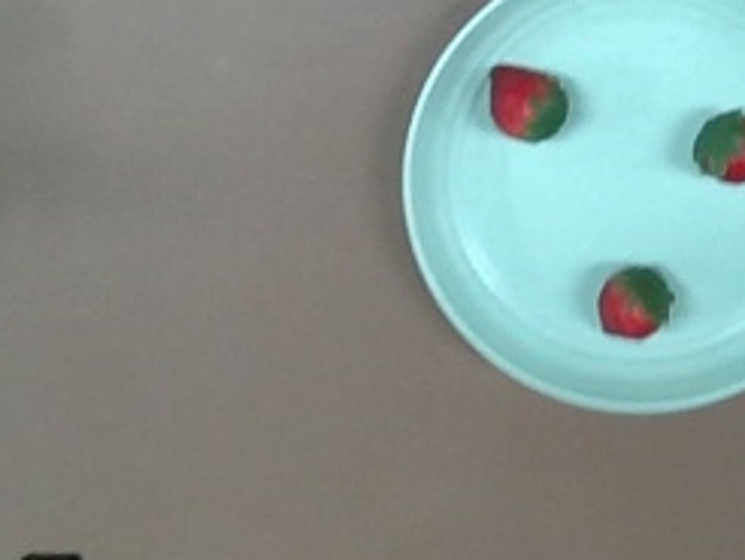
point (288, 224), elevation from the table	0 inches.
